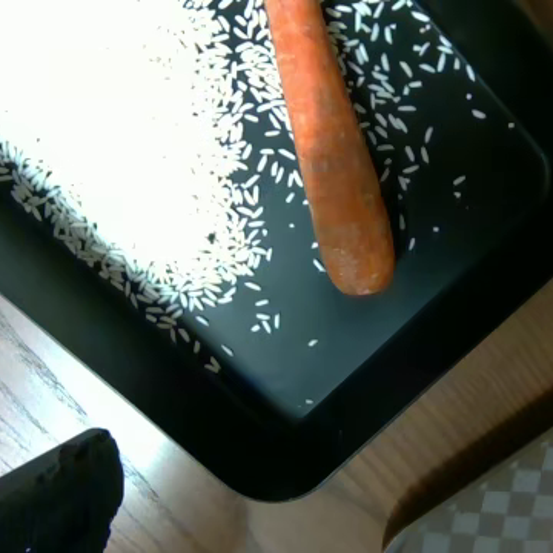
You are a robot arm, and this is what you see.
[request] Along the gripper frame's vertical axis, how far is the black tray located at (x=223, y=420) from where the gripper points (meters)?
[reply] 0.072 meters down
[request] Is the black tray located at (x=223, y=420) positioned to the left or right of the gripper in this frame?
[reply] left
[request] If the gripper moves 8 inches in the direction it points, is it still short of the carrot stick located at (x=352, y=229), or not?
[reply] no
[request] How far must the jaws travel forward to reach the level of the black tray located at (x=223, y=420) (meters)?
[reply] 0.089 meters
